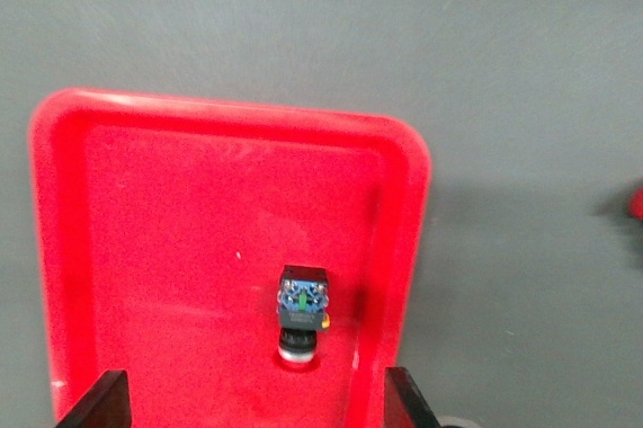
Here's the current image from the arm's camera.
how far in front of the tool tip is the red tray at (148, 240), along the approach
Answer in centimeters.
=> 17.4
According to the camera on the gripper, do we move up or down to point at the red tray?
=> up
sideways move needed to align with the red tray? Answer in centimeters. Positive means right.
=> -9.6
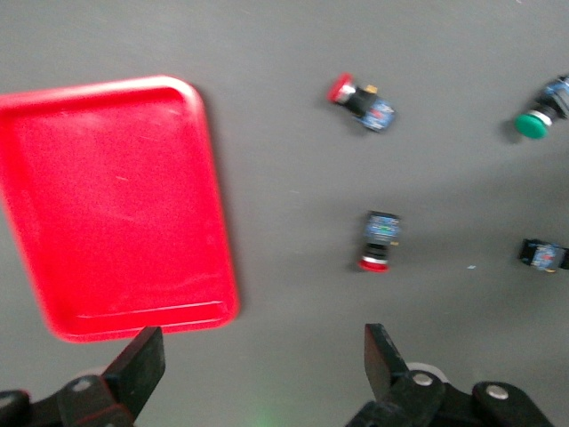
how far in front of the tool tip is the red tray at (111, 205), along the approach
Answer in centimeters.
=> 29.7
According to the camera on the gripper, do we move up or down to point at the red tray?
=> up
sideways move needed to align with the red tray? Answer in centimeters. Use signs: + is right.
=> -22.4
